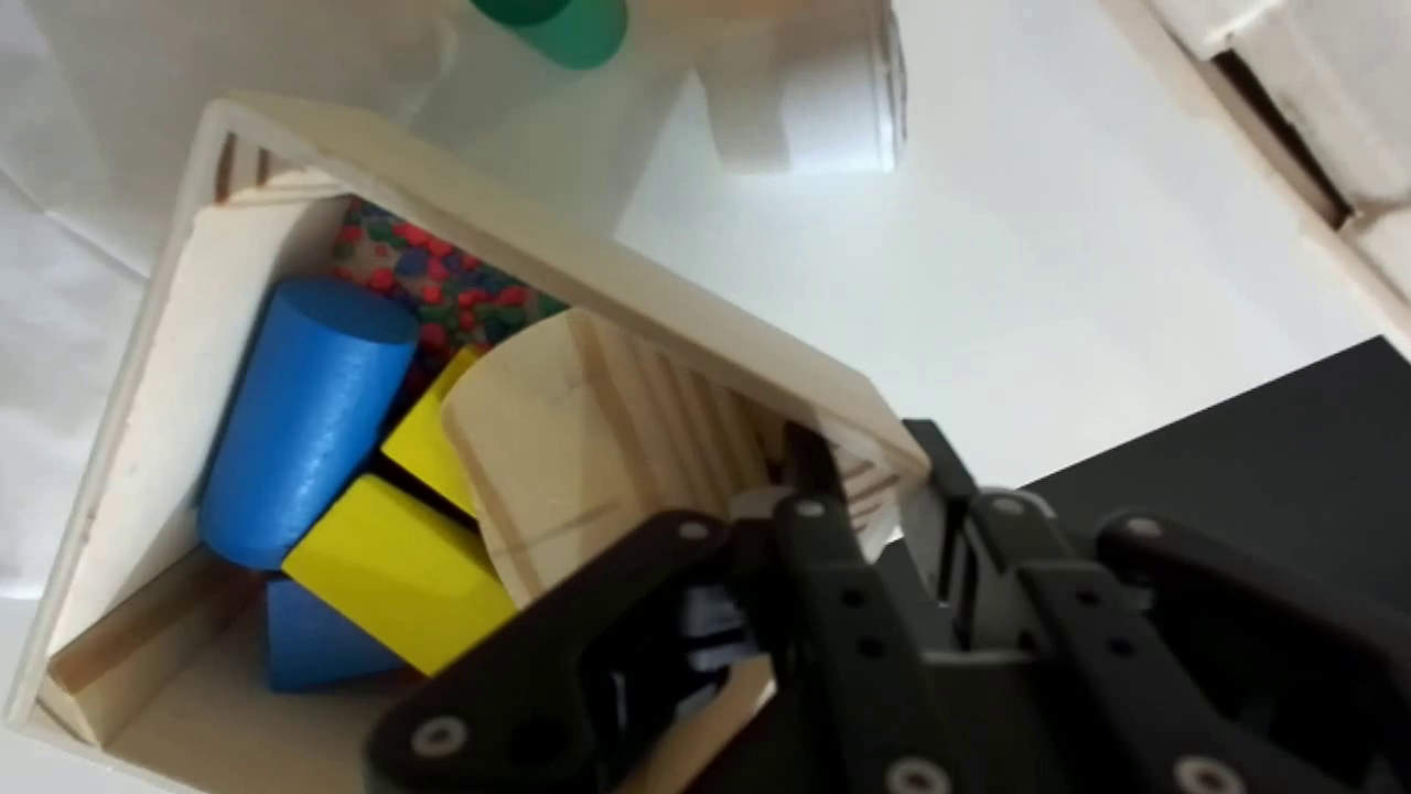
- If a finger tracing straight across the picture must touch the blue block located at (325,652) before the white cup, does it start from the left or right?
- left
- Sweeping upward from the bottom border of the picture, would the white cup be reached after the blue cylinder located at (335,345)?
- yes
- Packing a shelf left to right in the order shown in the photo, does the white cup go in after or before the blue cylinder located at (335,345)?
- after
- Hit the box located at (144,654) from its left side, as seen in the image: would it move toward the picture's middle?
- yes
